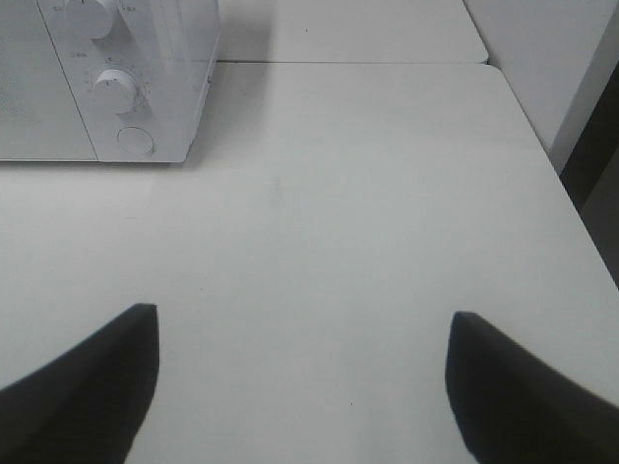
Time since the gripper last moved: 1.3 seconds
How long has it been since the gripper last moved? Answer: It has been 1.3 seconds since the gripper last moved.
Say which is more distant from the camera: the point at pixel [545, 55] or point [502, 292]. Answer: the point at pixel [545, 55]
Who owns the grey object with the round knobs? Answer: Can't tell from the photo
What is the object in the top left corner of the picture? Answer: A grey, box-like object with round knobs
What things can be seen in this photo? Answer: A plain pale surface, a grey box-like object with round knobs, and two dark gripper fingers are in view.
